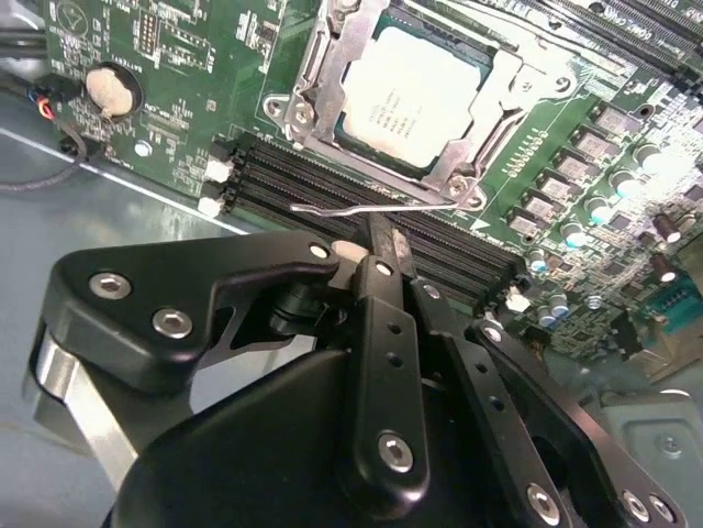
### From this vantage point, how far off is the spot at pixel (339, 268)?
11.9 cm

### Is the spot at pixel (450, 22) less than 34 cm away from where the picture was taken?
Yep

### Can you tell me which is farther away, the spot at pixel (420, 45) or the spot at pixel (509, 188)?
The spot at pixel (509, 188)

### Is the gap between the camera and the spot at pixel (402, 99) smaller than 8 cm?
Nope

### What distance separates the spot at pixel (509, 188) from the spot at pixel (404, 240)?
6.6 cm

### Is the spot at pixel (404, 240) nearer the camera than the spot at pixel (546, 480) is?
Nope

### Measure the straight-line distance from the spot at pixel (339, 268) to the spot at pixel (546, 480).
6.9 cm

